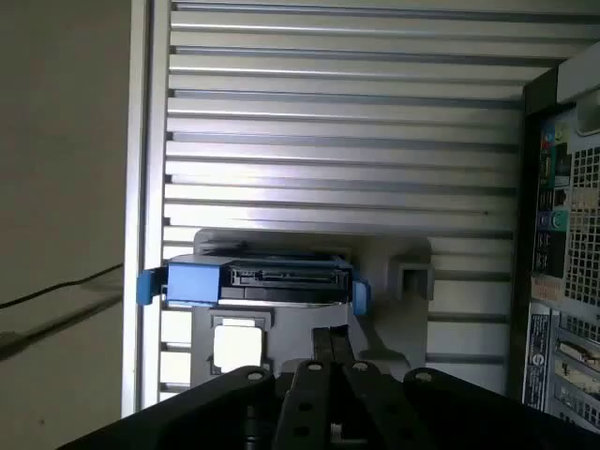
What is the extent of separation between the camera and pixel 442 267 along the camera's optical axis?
1.117ft

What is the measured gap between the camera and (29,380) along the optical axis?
1.185 meters

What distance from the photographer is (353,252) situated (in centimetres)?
33.7

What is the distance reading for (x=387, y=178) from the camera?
0.339m

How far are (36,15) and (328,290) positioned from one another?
1.508 metres

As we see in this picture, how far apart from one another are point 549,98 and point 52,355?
143.1cm

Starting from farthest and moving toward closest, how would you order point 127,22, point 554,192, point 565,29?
point 127,22, point 565,29, point 554,192

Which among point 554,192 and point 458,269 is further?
point 458,269

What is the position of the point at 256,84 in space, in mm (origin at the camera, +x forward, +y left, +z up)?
(342, 40, 134)

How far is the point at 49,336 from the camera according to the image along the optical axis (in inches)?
46.62

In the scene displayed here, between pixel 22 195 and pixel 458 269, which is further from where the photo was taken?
pixel 22 195

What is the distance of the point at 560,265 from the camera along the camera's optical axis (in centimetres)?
28.5

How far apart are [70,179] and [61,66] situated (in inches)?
14.53

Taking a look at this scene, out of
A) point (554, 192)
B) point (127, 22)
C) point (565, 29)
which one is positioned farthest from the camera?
point (127, 22)

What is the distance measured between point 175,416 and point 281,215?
269 mm

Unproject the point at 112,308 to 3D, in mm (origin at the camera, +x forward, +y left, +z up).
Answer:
(1172, 596, -250)

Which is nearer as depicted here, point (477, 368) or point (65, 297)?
point (477, 368)

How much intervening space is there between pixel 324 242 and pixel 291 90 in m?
0.143

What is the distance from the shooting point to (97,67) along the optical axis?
1.177 meters

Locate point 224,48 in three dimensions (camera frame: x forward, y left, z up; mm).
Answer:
(343, 70, 169)

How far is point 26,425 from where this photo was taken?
3.881ft

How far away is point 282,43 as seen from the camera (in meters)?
0.340

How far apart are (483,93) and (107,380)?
1.292m
